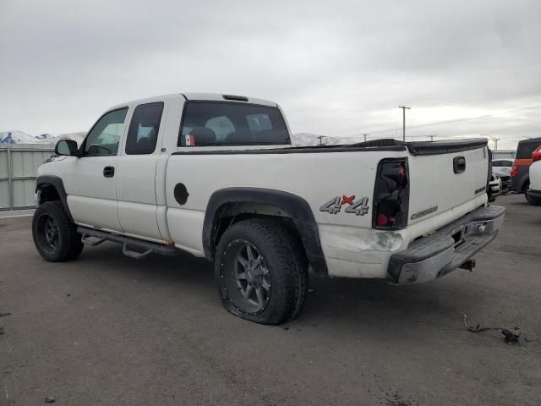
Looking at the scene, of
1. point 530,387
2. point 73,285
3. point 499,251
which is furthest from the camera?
point 499,251

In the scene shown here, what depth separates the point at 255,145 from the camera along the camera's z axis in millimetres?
4930

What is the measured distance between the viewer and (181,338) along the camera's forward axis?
343 centimetres

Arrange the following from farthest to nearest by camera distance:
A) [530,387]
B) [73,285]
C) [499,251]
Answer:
[499,251]
[73,285]
[530,387]

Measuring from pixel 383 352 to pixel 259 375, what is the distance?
903mm

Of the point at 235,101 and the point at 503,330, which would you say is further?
the point at 235,101

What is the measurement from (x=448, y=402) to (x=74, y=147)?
15.5ft

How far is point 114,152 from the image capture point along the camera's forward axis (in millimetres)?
4906

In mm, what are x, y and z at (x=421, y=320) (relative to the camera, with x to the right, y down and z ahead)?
(1242, 964, 3684)

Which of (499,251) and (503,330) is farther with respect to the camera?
(499,251)

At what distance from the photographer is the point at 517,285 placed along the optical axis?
15.0 feet

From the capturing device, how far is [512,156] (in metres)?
29.4

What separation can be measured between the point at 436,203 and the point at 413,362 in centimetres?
114

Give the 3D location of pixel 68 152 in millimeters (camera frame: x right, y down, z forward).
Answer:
(-2409, -601, 5348)

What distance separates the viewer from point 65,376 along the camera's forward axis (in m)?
2.88

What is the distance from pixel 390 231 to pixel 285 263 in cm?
86

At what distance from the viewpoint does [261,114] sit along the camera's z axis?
205 inches

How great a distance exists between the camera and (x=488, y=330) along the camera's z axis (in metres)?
3.42

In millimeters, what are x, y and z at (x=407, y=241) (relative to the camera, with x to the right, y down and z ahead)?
(892, 251, 2924)

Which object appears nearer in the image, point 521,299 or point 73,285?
point 521,299

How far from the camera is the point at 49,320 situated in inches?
151

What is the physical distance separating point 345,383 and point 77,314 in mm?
2529

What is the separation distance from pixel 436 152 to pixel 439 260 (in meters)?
0.78
